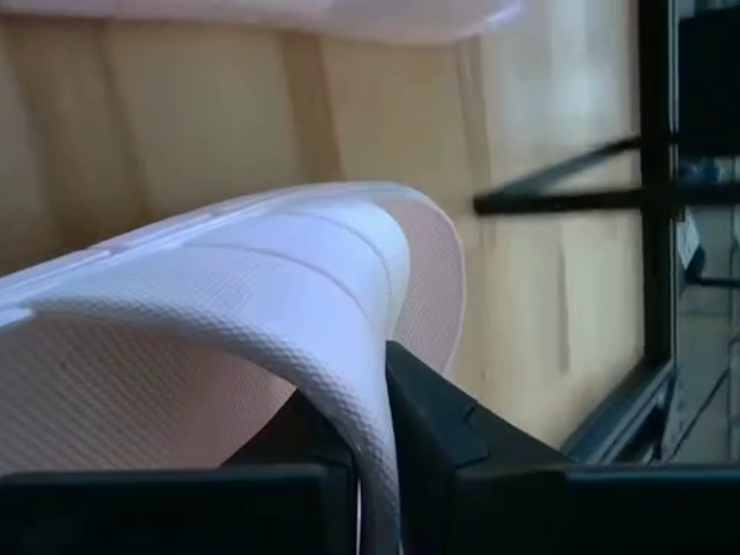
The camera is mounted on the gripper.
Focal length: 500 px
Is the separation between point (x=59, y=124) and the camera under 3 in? No.
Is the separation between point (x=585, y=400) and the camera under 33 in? Yes.
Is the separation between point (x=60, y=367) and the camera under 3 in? No.
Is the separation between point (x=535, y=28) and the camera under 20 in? Yes.
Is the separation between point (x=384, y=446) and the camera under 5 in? Yes.
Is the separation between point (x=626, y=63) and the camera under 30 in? Yes.
